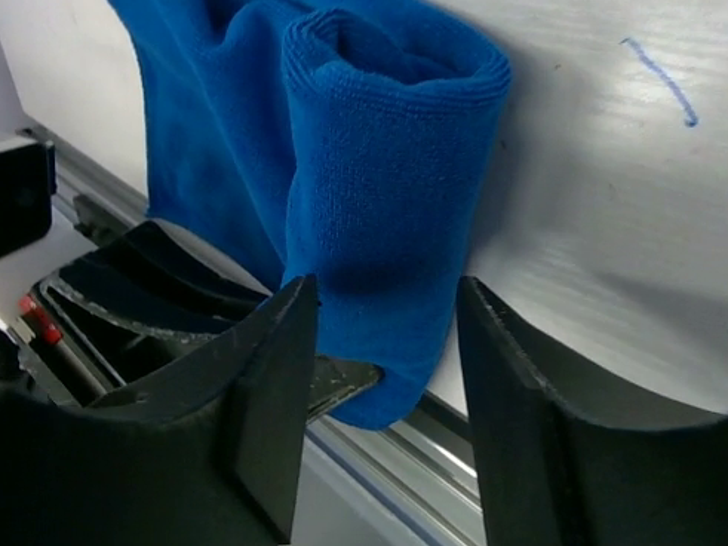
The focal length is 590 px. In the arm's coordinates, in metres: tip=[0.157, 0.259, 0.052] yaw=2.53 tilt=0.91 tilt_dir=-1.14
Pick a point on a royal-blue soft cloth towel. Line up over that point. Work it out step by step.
Royal-blue soft cloth towel: pixel (325, 107)
Where the gripper would land: (426, 270)
Offset right in the image ≈ -0.008 m
Offset up in the image ≈ 0.048 m
Image right, in the arm's axes = (cos(yaw), sin(yaw)) = (cos(2.53), sin(2.53)) = (-0.819, 0.574)
Image up, in the arm's axes = (-sin(yaw), cos(yaw)) = (-0.574, -0.819)
Move = offset right × image right + offset up × image up = -0.008 × (-0.819, 0.574) + 0.048 × (-0.574, -0.819) = (-0.021, -0.044) m
Target = tip + move = (0.157, 0.259) + (-0.021, -0.044) = (0.136, 0.215) m
Length of the move = √((-0.021)² + (-0.044)²) = 0.049 m
Already lined up (within 0.02 m)? 0.049 ≥ 0.02, so no
